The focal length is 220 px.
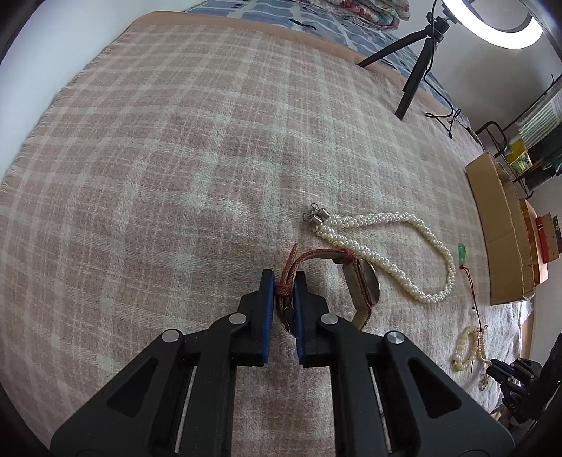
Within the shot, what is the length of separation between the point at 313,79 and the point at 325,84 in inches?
0.67

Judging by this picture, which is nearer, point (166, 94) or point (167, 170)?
point (167, 170)

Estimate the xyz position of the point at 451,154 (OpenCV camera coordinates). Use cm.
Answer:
(30.9, -12.4, 29.1)

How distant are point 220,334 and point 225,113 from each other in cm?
16.9

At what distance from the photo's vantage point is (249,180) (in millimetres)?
150

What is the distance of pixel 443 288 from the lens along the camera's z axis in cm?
17.1

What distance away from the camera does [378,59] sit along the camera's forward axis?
0.279 m

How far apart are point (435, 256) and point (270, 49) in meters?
0.338

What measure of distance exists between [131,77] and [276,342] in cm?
28.9

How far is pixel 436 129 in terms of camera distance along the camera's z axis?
12.07 inches

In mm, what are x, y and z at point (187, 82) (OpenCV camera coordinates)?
(-96, -142, 171)

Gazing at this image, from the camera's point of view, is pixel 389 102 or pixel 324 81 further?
pixel 389 102

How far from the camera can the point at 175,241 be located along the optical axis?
4.74 inches

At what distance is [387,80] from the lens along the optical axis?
319 mm

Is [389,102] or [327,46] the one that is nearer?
[389,102]

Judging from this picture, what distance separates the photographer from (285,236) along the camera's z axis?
14.3 cm

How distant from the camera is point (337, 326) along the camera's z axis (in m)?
0.073

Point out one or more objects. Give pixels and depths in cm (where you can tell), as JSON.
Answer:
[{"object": "ring light", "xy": [492, 25]}, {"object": "twisted pearl necklace", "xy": [386, 260]}, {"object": "wristwatch", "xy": [365, 285], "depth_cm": 11.1}]
